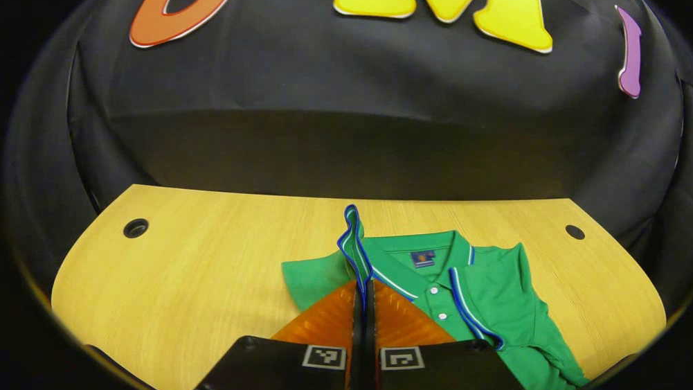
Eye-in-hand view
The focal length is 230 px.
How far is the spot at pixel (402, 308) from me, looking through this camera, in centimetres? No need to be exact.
11 centimetres

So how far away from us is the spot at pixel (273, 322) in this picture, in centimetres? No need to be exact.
19 centimetres

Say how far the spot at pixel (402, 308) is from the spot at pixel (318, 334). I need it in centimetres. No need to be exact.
5 centimetres

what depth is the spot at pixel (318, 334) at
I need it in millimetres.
81 millimetres

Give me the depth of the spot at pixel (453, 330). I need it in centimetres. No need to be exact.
16 centimetres

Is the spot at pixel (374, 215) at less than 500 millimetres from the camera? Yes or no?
Yes

